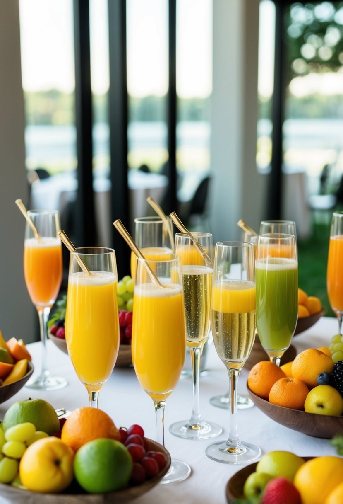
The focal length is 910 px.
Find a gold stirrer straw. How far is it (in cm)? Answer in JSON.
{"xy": [135, 250], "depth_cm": 96.7}
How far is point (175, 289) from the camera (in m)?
0.947
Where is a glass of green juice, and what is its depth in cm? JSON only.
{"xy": [276, 293], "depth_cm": 110.4}
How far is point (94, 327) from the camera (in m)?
0.994
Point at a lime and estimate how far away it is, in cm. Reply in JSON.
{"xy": [102, 466], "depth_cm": 81.0}
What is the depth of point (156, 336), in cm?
94.2
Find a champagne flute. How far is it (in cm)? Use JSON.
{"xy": [159, 341], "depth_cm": 94.2}
